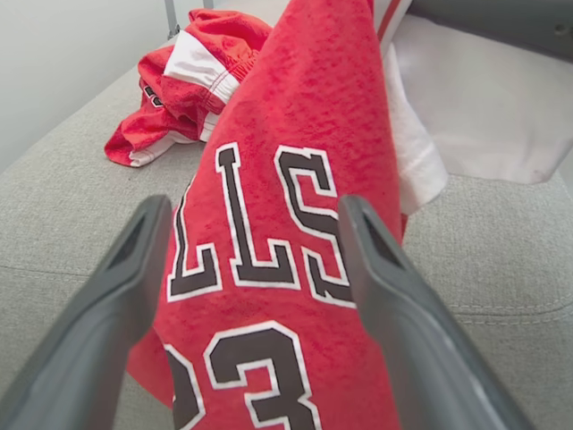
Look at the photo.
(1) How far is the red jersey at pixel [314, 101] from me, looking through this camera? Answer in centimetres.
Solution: I'd estimate 16.1 cm.
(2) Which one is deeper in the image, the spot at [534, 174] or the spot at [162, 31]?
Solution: The more distant is the spot at [162, 31].
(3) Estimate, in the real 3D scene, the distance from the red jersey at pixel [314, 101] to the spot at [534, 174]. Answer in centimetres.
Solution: Best guess: 9.1 cm.
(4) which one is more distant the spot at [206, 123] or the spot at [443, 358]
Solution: The farther one is the spot at [206, 123].
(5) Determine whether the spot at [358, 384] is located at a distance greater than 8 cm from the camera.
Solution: yep
